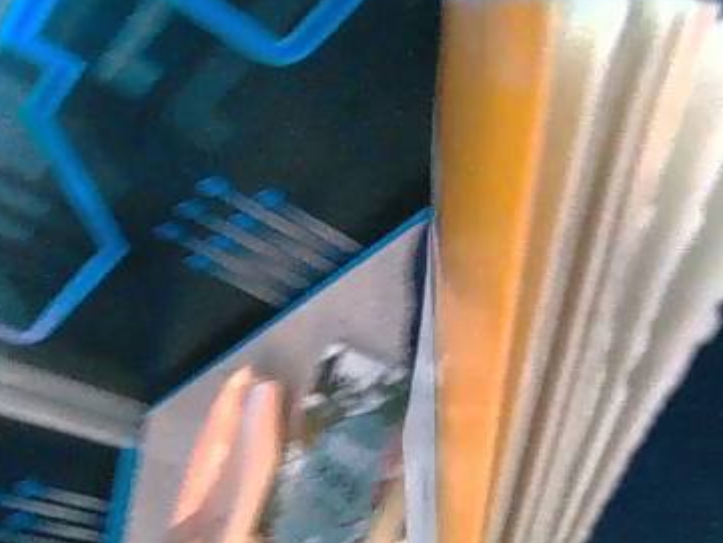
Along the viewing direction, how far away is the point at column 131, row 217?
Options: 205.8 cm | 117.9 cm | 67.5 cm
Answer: 67.5 cm
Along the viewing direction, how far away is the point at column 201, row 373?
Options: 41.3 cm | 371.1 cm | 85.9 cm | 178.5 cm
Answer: 85.9 cm
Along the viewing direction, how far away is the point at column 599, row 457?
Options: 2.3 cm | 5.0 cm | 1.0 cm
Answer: 5.0 cm
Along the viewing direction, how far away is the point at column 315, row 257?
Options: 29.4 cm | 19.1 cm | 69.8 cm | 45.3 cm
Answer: 69.8 cm
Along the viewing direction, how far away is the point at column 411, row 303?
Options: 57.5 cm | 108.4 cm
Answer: 57.5 cm
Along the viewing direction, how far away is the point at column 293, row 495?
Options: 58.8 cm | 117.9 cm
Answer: 58.8 cm
